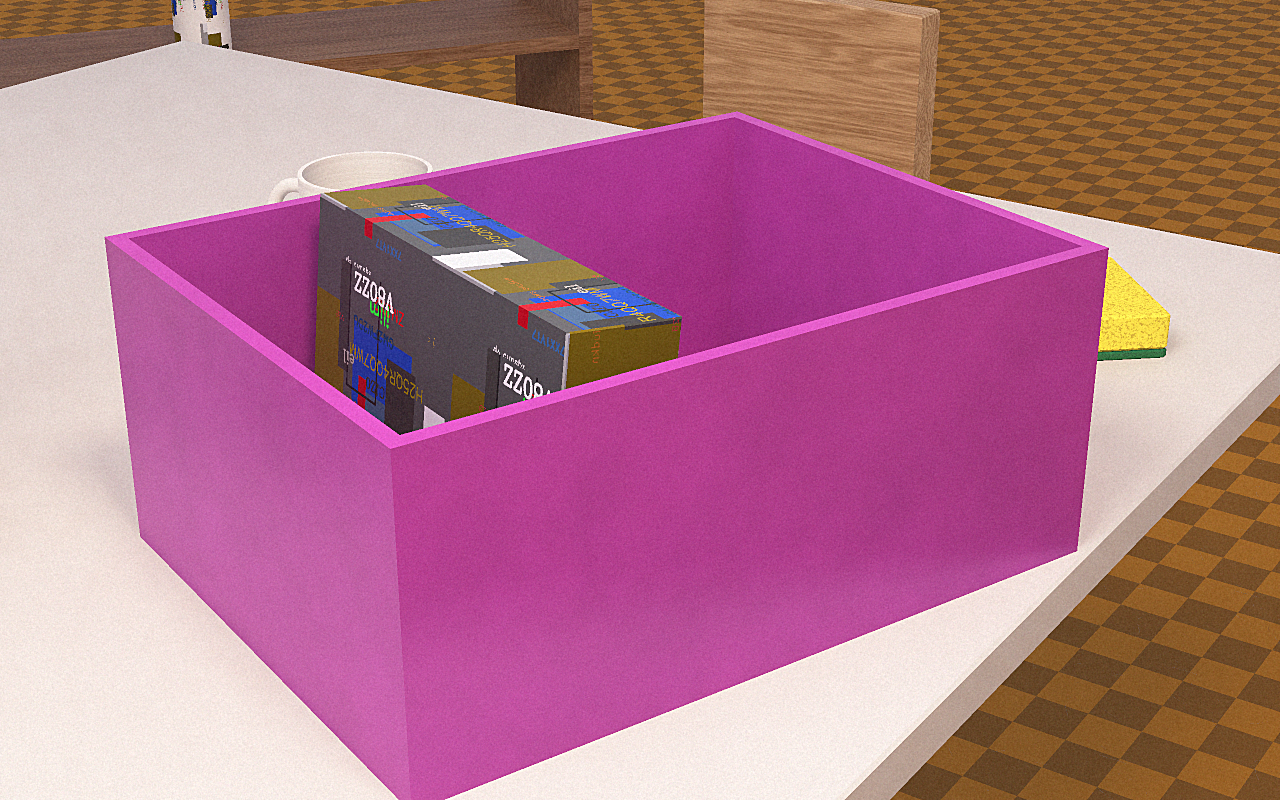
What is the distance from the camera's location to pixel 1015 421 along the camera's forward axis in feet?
3.15

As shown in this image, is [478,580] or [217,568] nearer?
[478,580]

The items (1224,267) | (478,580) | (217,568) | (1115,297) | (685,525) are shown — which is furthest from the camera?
(1224,267)

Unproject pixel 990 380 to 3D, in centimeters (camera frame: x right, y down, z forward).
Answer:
(17.0, -0.9, 94.0)

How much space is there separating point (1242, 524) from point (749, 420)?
1.77 metres

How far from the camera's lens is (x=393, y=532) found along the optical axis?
30.10 inches

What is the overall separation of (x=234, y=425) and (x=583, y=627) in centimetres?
18.7

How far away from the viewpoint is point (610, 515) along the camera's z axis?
82.6 centimetres

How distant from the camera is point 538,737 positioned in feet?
2.77

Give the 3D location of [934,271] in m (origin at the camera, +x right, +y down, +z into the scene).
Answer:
(0.160, -0.070, 1.054)

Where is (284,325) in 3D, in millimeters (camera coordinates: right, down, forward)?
(-190, -40, 1039)

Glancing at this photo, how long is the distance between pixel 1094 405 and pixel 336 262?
0.48m

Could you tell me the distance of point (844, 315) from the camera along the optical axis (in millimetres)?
875

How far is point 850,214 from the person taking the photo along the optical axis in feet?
3.62

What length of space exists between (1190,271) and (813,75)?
1768 mm

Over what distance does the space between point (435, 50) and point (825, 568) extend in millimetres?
1569

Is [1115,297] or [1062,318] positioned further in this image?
[1115,297]

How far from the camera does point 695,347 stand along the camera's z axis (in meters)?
1.22

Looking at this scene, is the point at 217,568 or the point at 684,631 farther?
the point at 217,568

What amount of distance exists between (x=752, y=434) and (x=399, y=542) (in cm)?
17.7

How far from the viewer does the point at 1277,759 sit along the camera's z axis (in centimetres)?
199.2

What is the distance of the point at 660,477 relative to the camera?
0.83 meters

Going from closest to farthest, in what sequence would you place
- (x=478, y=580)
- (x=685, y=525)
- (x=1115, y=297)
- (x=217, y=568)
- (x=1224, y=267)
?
(x=478, y=580) → (x=685, y=525) → (x=217, y=568) → (x=1115, y=297) → (x=1224, y=267)
